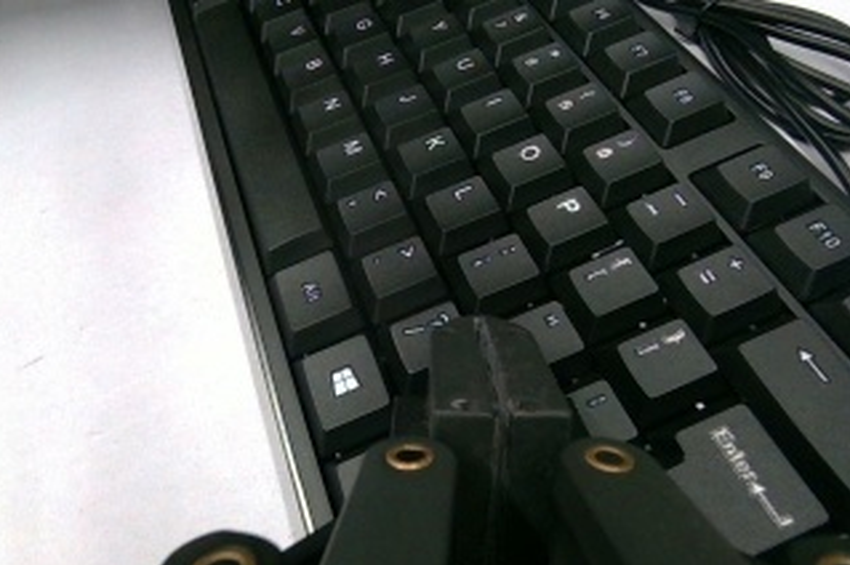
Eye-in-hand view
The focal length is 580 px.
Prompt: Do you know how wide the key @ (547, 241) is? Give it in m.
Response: 0.018m

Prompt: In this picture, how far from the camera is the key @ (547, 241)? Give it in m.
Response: 0.124m

